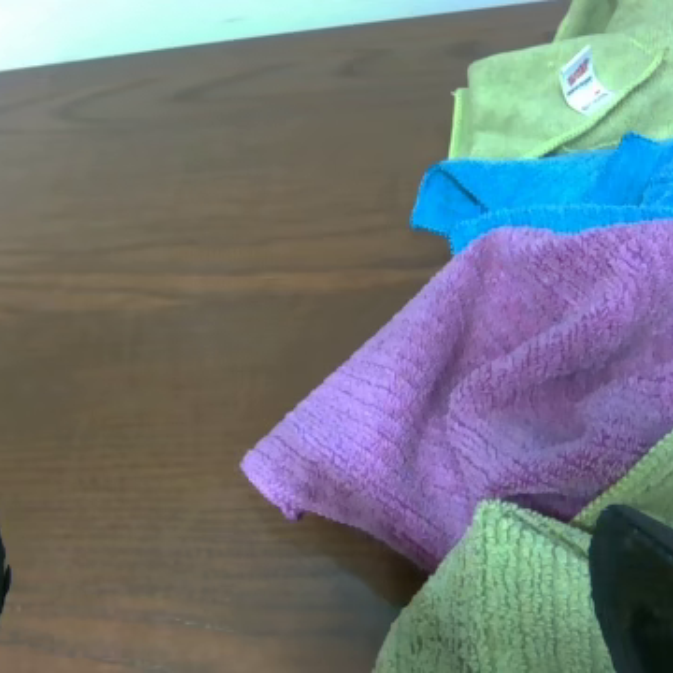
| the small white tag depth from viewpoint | 338 millimetres. |
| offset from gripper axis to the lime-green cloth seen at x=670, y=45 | Right: 214 millimetres, up: 78 millimetres. |
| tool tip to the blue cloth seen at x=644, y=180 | 299 millimetres. |
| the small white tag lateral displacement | Right: 165 millimetres. |
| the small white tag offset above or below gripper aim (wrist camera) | Up: 53 millimetres. |
